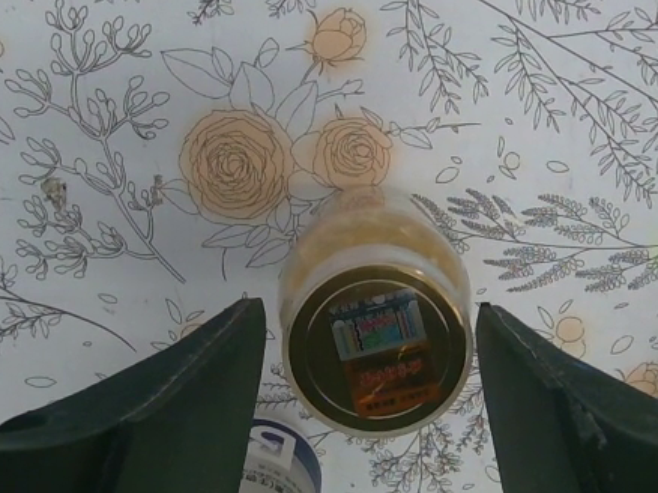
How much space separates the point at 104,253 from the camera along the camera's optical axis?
21.9cm

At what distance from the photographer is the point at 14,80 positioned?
0.209 meters

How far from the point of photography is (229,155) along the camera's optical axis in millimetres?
210

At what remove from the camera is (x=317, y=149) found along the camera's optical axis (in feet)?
0.681

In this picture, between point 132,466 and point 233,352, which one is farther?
point 233,352

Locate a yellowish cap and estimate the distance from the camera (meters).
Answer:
[376, 349], 0.120 meters

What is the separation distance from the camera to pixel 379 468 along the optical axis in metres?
0.229

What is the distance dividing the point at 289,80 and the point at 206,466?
13.7 centimetres

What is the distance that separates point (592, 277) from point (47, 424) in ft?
0.618

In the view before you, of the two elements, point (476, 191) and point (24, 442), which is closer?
point (24, 442)

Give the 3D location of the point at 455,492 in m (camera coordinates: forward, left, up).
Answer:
(0.229, -0.050, -0.097)

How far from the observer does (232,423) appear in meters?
0.123

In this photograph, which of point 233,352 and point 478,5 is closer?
point 233,352

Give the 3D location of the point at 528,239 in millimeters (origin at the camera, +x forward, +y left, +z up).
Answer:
(209, -72, 2)

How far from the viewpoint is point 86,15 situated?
0.204 meters

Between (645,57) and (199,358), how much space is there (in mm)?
181

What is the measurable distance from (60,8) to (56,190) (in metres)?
0.062

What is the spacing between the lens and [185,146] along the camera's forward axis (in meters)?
0.210
